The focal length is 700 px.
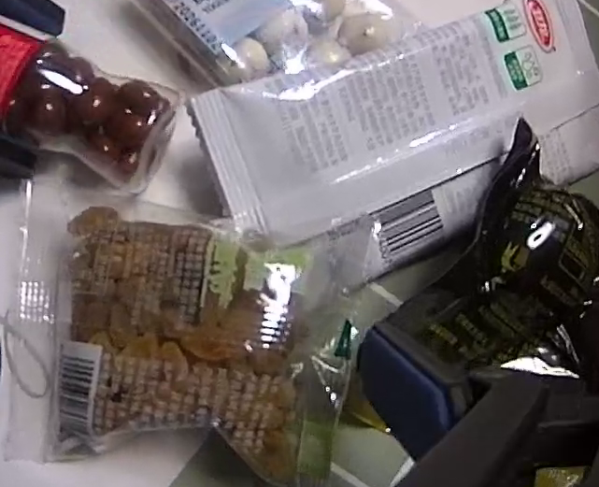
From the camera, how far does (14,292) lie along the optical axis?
176 mm

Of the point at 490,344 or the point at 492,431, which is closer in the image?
the point at 492,431

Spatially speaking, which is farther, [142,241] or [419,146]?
[419,146]

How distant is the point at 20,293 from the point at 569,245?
14.7 cm

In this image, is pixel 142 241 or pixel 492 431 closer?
pixel 492 431

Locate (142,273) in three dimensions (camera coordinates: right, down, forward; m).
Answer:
(-0.033, 0.007, 0.147)

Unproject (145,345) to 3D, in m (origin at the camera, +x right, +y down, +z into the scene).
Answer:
(-0.032, 0.022, 0.144)

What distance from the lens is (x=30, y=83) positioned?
6.47 inches

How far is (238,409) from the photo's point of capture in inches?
5.49

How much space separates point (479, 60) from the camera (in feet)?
0.643

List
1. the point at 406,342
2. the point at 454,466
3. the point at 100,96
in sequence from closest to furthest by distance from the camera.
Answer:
the point at 454,466 → the point at 406,342 → the point at 100,96

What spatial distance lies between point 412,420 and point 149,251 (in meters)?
0.066

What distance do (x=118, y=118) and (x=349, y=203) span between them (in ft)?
0.209

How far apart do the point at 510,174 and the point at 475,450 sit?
120 mm

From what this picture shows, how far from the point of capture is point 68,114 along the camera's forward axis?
16.9cm

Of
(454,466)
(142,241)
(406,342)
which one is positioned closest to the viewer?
(454,466)

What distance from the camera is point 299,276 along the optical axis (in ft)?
0.486

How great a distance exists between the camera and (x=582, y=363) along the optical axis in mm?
183

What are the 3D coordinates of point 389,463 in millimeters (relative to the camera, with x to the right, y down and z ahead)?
(25, 59, 182)

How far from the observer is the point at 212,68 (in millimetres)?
194

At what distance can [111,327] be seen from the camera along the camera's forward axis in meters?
0.145

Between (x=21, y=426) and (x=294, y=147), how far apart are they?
0.101 m
